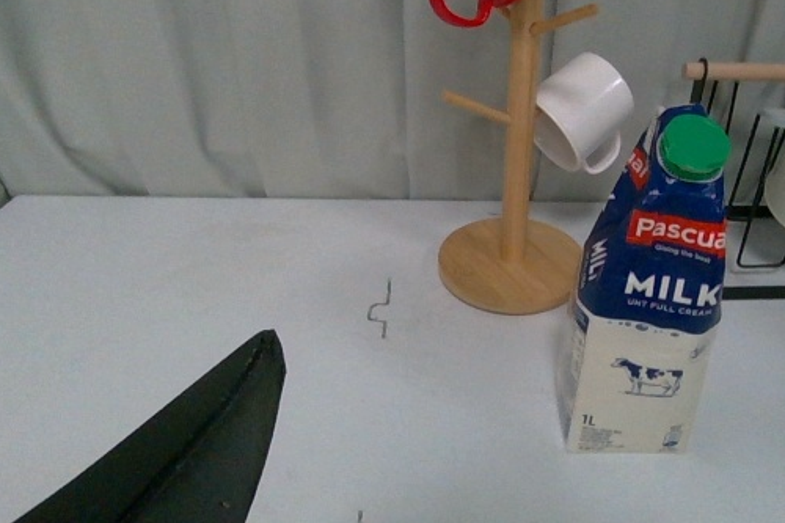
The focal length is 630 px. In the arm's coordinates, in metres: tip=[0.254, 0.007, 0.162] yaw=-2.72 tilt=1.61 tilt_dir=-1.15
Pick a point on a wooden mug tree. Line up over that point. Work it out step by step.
Wooden mug tree: pixel (511, 263)
Going straight down, the gripper lands: below the picture
Offset right in the picture ≈ 0.036 m
Offset up in the picture ≈ 0.366 m
Picture right, in the arm's axes = (cos(yaw), sin(yaw)) = (cos(-2.72), sin(-2.72)) = (-0.912, -0.409)
Picture up, in the arm's axes = (-sin(yaw), cos(yaw)) = (0.409, -0.912)
Move = offset right × picture right + offset up × picture up = 0.036 × (-0.912, -0.409) + 0.366 × (0.409, -0.912) = (0.117, -0.349) m
New position = tip + move = (0.254, 0.007) + (0.117, -0.349) = (0.371, -0.342) m
Length of the move = √(0.117² + (-0.349)²) = 0.368 m
Lined up already (within 0.02 m)? 0.368 ≥ 0.02, so no
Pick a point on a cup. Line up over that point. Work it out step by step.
Cup: pixel (584, 101)
Going straight down, the gripper lands: below the picture
Offset right in the picture ≈ 0.082 m
Offset up in the picture ≈ 0.370 m
Picture right, in the arm's axes = (cos(yaw), sin(yaw)) = (cos(-2.72), sin(-2.72)) = (-0.912, -0.409)
Picture up, in the arm's axes = (-sin(yaw), cos(yaw)) = (0.409, -0.912)
Move = offset right × picture right + offset up × picture up = 0.082 × (-0.912, -0.409) + 0.370 × (0.409, -0.912) = (0.077, -0.371) m
New position = tip + move = (0.254, 0.007) + (0.077, -0.371) = (0.331, -0.364) m
Length of the move = √(0.077² + (-0.371)²) = 0.379 m
Lined up already (within 0.02 m)? 0.379 ≥ 0.02, so no
